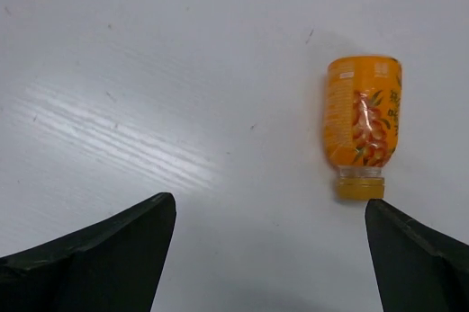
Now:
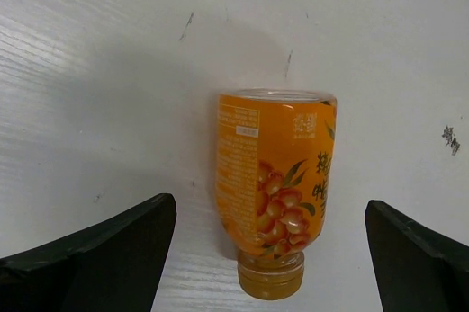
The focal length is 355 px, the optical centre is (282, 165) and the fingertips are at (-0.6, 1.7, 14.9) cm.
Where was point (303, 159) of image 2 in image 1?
[381, 89]
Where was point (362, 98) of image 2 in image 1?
[424, 90]
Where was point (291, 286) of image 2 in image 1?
[373, 191]
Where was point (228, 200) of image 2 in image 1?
[333, 123]
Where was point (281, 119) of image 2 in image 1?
[366, 64]
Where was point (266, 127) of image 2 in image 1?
[357, 70]
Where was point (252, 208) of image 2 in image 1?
[349, 121]
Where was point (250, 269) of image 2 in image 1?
[344, 178]
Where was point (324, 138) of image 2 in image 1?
[394, 82]
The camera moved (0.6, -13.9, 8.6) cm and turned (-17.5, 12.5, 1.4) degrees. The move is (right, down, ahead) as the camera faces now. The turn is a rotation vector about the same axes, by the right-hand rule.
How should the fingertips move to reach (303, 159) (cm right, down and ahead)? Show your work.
In image 1: (381, 89)
Lens distortion: small
Without the rotation = (381, 89) rotated by (17.5, -12.5, -1.4) degrees = (304, -33)
Disparity in y = -33 − 159 = -192 px
Pixels from centre = -33 − 165 = -198 px
Depth = (focal length × move down − pixels from centre × move ahead) ÷ disparity = (355 × (-13.9) − (-198) × 8.6) ÷ (-192) = (-4934.5 − (-1702.8)) ÷ (-192) = -3231.7 ÷ (-192) = 16.8 cm
Right of the camera = (x − centre x) × depth ÷ focal length = (303 − 282) × 16.8 ÷ 355 = 1.0 cm
Down from the camera = (y − centre y) × depth ÷ focal length = (159 − 165) × 16.8 ÷ 355 = -0.3 cm
From the fingertips = (right, down, depth) − fingertips = (1.0, -0.3, 16.8) − (-0.6, 1.7, 14.9) = (1.6, -2.0, 1.9) cm
Is that point where the fingertips would close? no
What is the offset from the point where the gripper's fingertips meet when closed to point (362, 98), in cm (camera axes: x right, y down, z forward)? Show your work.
In image 1: (424, 90)
Lens distortion: small
Without the rotation = (424, 90) rotated by (17.5, -12.5, -1.4) degrees = (348, -29)
Disparity in y = -29 − 98 = -127 px
Pixels from centre = -29 − 165 = -194 px
Depth = (focal length × move down − pixels from centre × move ahead) ÷ disparity = (355 × (-13.9) − (-194) × 8.6) ÷ (-127) = (-4934.5 − (-1668.4)) ÷ (-127) = -3266.1 ÷ (-127) = 25.7 cm
Right of the camera = (x − centre x) × depth ÷ focal length = (362 − 282) × 25.7 ÷ 355 = 5.8 cm
Down from the camera = (y − centre y) × depth ÷ focal length = (98 − 165) × 25.7 ÷ 355 = -4.9 cm
From the fingertips = (right, down, depth) − fingertips = (5.8, -4.9, 25.7) − (-0.6, 1.7, 14.9) = (6.4, -6.6, 10.8) cm
Is that point where the fingertips would close? no
